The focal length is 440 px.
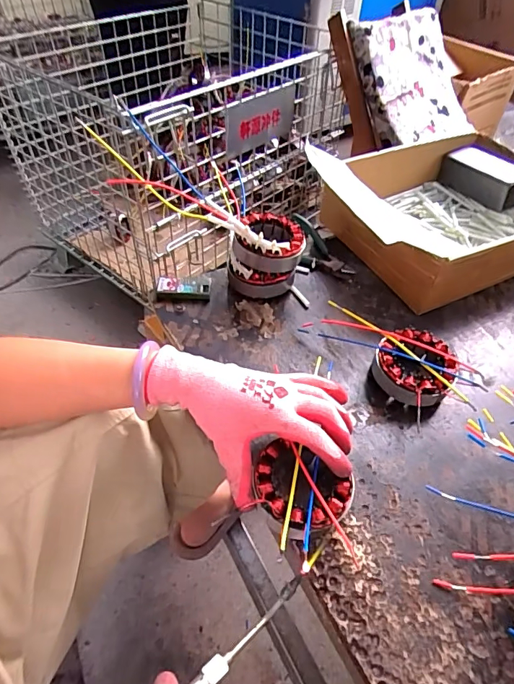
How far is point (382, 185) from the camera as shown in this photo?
0.712m

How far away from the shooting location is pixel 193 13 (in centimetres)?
150.2

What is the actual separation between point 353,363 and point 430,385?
93 millimetres

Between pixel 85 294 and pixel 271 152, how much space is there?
71.9 centimetres

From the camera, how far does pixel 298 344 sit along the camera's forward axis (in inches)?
20.88

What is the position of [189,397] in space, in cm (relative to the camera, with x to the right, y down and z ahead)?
(-5.5, 4.7, 36.3)

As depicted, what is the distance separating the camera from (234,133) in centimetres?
108.1

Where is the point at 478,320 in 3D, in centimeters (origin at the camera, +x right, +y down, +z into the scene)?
(28.8, -2.7, 56.4)

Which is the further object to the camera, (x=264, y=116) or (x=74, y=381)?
(x=264, y=116)

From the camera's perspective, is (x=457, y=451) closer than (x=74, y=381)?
No

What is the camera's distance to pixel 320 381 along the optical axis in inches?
16.12

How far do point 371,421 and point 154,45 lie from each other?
1535mm

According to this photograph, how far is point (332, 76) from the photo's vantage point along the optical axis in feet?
3.967

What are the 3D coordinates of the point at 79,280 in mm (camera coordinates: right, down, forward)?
(-574, -198, 1439)

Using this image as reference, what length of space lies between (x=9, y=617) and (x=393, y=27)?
4.680 feet

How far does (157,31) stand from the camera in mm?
1442

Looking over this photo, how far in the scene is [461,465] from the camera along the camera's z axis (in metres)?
0.428

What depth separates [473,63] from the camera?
63.65 inches

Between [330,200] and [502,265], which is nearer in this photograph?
[502,265]

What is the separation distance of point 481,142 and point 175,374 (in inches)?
25.27

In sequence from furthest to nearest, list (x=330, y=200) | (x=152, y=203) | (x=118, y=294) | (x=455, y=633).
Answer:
(x=118, y=294) > (x=152, y=203) > (x=330, y=200) > (x=455, y=633)

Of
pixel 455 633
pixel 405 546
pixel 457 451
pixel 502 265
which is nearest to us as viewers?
pixel 455 633

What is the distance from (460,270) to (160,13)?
1433mm
